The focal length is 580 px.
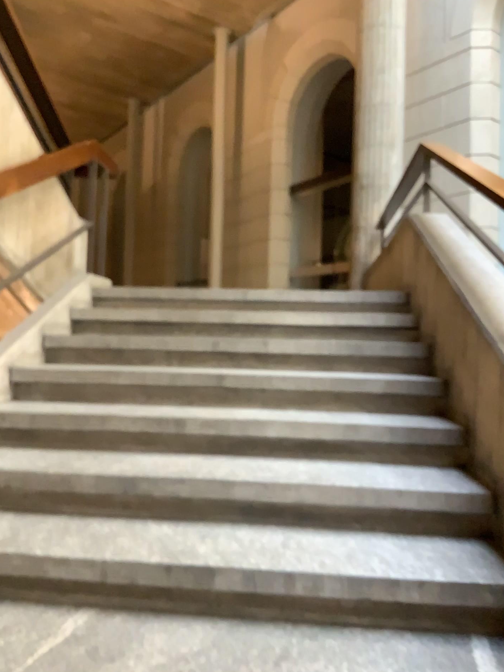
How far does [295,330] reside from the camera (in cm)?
310

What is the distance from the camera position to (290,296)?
3.61 metres

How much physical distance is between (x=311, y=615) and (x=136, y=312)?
2246 millimetres

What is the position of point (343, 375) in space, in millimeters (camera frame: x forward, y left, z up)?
(2572, -407, -178)

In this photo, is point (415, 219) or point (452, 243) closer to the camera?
point (452, 243)

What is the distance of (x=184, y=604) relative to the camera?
1.61 metres

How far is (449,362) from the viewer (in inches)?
93.2

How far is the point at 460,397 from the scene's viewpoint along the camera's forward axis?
2148 mm

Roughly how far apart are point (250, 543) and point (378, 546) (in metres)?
0.38

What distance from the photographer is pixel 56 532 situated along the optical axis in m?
1.75

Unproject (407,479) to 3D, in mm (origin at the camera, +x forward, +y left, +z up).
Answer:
(1967, -527, -488)

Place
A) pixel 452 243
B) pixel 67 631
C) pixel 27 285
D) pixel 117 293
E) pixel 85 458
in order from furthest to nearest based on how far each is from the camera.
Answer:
1. pixel 117 293
2. pixel 27 285
3. pixel 452 243
4. pixel 85 458
5. pixel 67 631

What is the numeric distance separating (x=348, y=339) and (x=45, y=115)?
2259 mm

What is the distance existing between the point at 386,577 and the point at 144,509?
2.73ft

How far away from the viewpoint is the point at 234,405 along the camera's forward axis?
2.43 meters

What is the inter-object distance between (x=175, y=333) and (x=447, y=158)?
1608mm

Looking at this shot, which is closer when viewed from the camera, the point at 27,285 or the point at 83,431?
the point at 83,431

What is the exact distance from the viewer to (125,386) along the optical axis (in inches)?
103

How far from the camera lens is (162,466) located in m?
1.98

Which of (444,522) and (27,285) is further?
(27,285)

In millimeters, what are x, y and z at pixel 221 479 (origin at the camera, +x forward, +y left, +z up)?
(1907, 101, -473)

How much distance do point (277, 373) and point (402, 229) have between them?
1661 millimetres

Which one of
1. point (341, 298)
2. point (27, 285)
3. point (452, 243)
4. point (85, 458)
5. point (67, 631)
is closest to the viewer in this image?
point (67, 631)
